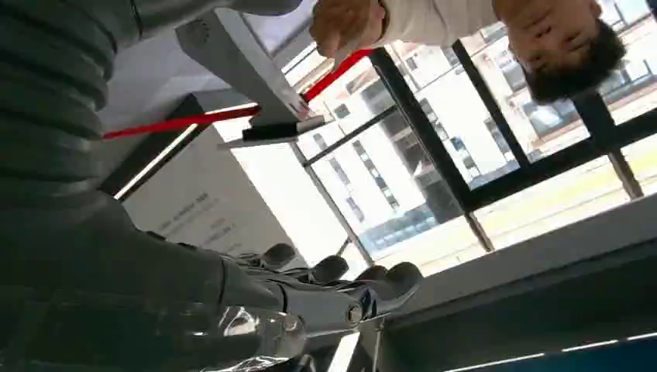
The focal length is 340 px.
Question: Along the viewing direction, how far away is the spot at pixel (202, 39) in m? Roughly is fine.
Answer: 1.2

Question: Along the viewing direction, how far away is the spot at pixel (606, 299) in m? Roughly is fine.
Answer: 2.8

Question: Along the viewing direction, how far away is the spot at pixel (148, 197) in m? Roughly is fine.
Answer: 4.0

